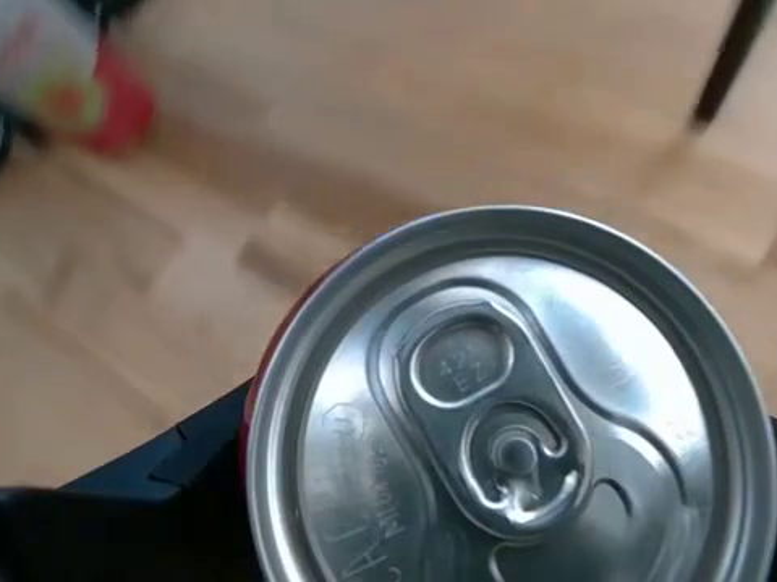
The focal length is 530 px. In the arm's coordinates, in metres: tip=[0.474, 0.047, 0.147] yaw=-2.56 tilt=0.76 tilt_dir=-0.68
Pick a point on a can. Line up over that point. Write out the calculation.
Can: at (505, 427)
Spot straight below the gripper: (475, 380)
Offset right in the picture ≈ 0.012 m
Offset up in the picture ≈ -0.015 m
Picture right, in the arm's axes = (cos(yaw), sin(yaw)) = (cos(-2.56), sin(-2.56)) = (-0.836, -0.549)
Picture up, in the arm's axes = (-sin(yaw), cos(yaw)) = (0.549, -0.836)
Move = offset right × picture right + offset up × picture up = 0.012 × (-0.836, -0.549) + (-0.015) × (0.549, -0.836) = (-0.018, 0.006) m
Goal = tip + move = (0.474, 0.047) + (-0.018, 0.006) = (0.456, 0.053) m
Distance to move = √((-0.018)² + 0.006²) = 0.019 m
Already lined up (within 0.02 m)? 0.019 < 0.02, so yes
